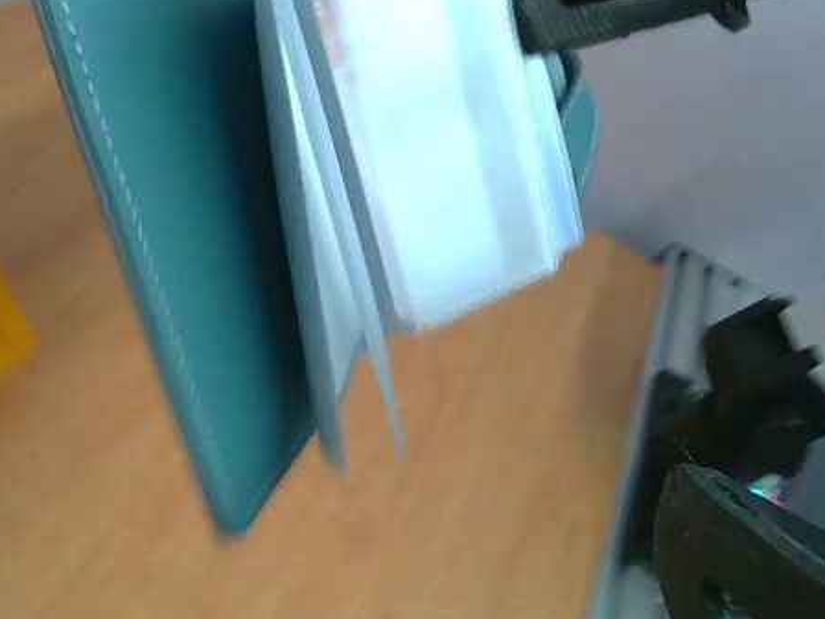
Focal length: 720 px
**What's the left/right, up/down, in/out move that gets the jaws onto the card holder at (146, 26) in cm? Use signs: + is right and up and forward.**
-2.9, 5.3, 5.2

